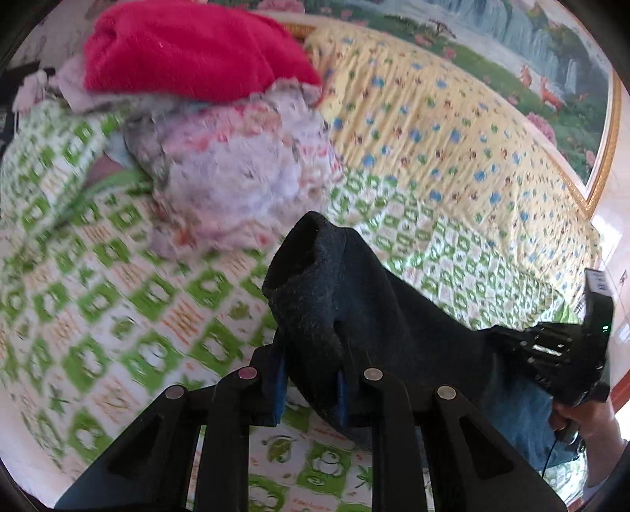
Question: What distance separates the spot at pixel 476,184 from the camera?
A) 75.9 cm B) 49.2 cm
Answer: B

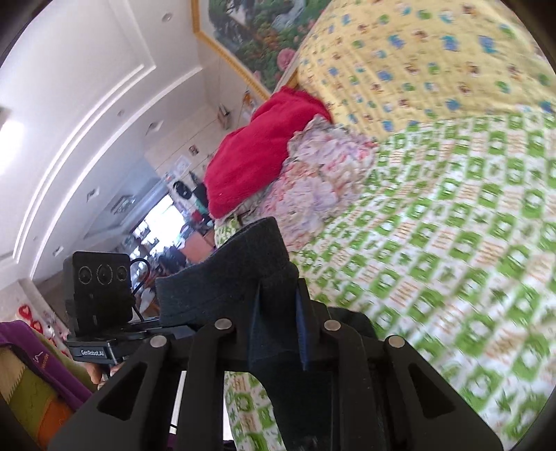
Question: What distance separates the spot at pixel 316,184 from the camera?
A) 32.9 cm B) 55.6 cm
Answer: B

